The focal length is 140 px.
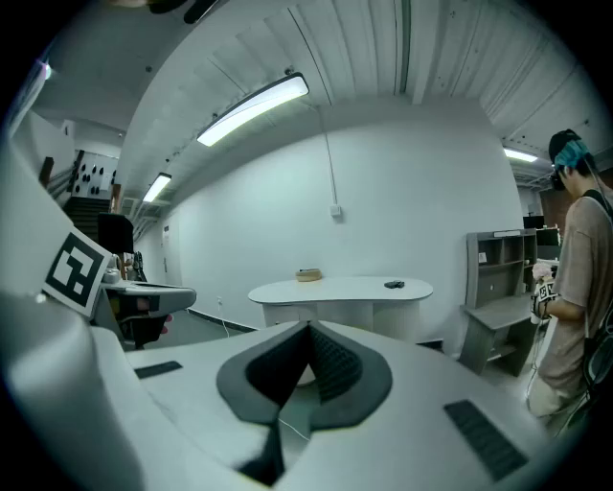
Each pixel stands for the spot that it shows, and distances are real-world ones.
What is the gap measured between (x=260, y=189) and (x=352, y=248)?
1.156 m

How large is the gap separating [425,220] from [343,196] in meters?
0.724

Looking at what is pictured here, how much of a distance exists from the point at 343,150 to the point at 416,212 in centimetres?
84.6

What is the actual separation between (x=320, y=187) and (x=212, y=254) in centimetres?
171.4

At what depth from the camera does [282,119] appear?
4.435 feet

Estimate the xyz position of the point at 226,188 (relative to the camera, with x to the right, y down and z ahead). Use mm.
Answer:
(-1083, -750, 1687)

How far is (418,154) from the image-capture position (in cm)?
96.3

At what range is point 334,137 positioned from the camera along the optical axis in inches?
47.26

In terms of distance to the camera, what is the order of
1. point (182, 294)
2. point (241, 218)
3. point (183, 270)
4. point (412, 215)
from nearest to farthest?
point (182, 294), point (412, 215), point (241, 218), point (183, 270)

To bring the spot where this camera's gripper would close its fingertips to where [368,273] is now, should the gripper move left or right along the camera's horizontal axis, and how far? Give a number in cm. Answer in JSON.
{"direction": "right", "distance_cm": 50.9}

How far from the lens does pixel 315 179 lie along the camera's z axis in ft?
4.205

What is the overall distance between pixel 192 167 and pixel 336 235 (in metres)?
2.514

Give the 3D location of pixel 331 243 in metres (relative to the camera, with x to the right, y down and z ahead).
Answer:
(0.202, -0.019, 1.256)

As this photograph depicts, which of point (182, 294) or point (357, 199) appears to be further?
point (357, 199)

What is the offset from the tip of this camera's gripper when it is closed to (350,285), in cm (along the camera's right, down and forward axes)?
(29.2, 22.3, 85.2)

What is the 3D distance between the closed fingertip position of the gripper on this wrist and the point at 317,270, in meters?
1.126

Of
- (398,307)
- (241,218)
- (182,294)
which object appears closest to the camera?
(182,294)

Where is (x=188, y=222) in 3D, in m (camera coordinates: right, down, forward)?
(-2.093, -0.405, 2.074)

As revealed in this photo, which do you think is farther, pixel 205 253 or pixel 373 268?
pixel 205 253

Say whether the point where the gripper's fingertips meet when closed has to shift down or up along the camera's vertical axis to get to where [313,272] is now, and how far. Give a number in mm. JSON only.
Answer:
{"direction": "down", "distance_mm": 178}

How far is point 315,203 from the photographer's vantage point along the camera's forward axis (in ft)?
4.232

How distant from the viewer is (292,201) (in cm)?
136.5

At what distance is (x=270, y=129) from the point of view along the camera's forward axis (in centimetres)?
144.0

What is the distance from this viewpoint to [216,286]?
1.840m

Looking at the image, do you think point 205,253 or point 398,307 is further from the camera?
point 205,253

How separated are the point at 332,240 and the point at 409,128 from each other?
1.294m

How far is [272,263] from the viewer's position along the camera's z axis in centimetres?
147.0
